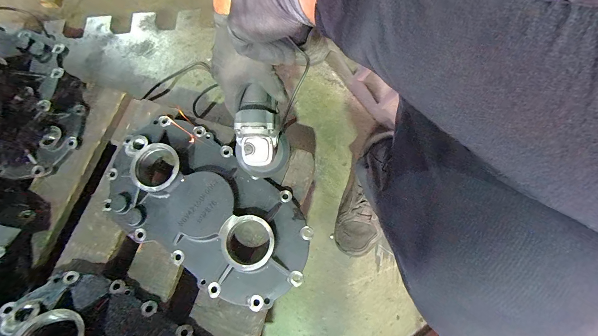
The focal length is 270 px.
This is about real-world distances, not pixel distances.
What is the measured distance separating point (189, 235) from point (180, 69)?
48.9cm

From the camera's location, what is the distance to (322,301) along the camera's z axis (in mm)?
567

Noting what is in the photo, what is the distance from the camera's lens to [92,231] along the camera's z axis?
48.3 centimetres

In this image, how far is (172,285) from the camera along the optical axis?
457 mm

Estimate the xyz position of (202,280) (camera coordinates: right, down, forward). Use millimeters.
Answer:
(-161, 187, 443)

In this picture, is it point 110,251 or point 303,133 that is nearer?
point 110,251

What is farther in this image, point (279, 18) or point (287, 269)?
point (287, 269)

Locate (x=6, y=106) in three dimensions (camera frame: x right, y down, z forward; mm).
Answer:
(-479, -101, 435)

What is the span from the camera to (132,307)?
0.426 m

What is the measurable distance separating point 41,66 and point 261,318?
611mm

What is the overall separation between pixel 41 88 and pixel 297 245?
54.1cm

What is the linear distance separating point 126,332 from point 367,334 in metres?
0.435

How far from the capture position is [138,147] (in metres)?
0.498

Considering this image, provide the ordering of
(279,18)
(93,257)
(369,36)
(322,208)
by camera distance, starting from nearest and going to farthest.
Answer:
(369,36)
(279,18)
(93,257)
(322,208)

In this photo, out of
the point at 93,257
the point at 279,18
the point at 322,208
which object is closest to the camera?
the point at 279,18

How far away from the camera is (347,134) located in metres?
0.659

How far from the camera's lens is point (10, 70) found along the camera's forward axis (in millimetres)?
458

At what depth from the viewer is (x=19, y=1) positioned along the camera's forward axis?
2.514 ft

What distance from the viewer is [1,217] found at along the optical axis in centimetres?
44.4

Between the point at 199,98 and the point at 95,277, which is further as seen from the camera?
the point at 199,98

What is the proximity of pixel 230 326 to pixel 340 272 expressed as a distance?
0.837 feet

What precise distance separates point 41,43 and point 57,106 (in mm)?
128

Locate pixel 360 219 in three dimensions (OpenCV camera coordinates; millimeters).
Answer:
(128, 107, 551)
